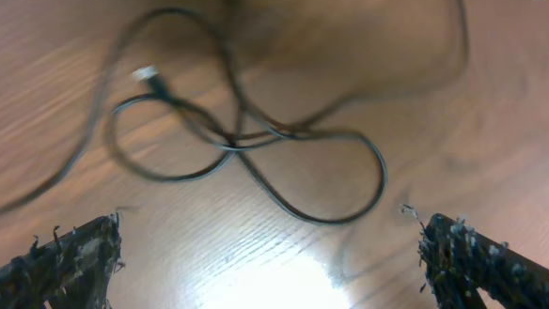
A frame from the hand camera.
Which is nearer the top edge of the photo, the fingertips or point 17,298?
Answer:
The fingertips
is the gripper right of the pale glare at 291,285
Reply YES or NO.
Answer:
NO
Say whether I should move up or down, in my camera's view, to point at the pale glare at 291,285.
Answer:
Down
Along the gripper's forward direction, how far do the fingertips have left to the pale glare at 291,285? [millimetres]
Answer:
143mm
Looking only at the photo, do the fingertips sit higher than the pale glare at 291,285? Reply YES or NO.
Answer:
YES
